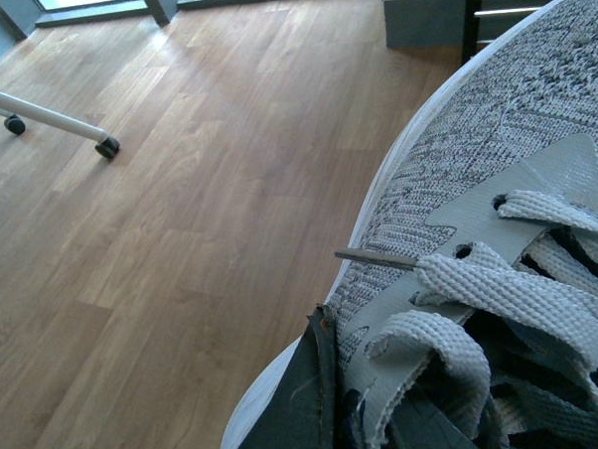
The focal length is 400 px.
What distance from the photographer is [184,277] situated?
728 mm

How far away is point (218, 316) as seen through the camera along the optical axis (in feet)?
2.163

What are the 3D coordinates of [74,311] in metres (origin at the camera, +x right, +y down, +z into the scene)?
(-0.437, 0.170, 0.763)

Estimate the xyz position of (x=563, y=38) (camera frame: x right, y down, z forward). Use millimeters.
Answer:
(73, -51, 109)

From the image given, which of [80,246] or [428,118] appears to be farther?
[80,246]

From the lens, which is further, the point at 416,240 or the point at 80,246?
the point at 80,246

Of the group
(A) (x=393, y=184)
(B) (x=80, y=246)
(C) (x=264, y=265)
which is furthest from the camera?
(B) (x=80, y=246)

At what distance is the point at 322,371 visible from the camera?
0.233ft

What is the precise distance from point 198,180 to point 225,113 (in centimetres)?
22.1

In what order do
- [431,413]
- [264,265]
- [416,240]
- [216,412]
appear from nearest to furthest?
[431,413], [416,240], [216,412], [264,265]

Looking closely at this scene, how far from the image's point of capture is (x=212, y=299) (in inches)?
26.82

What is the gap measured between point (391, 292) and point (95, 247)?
0.896 meters

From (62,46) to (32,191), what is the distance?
87.2 cm

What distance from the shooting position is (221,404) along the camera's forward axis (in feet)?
1.873

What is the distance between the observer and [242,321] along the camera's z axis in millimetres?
639

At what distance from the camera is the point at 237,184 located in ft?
2.722

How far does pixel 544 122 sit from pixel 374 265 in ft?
0.175

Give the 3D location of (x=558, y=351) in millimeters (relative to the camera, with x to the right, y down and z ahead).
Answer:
(50, 24, 75)

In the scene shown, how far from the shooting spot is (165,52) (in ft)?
4.304

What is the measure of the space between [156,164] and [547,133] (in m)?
0.962

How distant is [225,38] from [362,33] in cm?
45.0

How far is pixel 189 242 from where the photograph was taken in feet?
2.546
